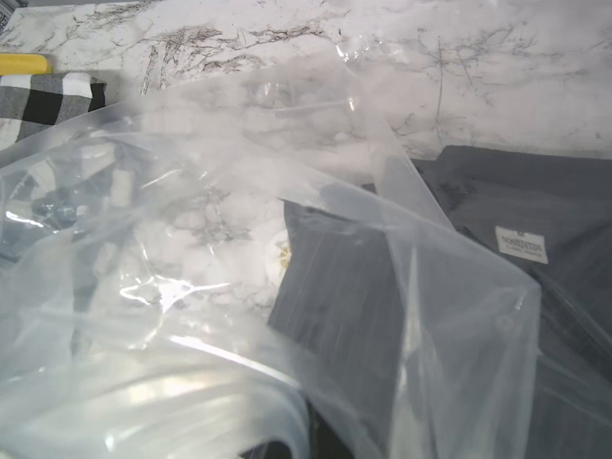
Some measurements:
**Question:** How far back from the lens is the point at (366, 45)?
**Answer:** 35.3 centimetres.

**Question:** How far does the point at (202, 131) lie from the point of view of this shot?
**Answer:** 36.6 centimetres.

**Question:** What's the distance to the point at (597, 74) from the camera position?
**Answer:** 28.7 centimetres.

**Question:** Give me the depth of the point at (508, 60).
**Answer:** 31.0 centimetres.

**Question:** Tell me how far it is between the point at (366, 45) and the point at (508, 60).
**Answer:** 15.3 centimetres.

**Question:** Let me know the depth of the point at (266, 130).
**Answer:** 34.8 centimetres.

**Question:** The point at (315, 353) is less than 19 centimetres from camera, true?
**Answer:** No.

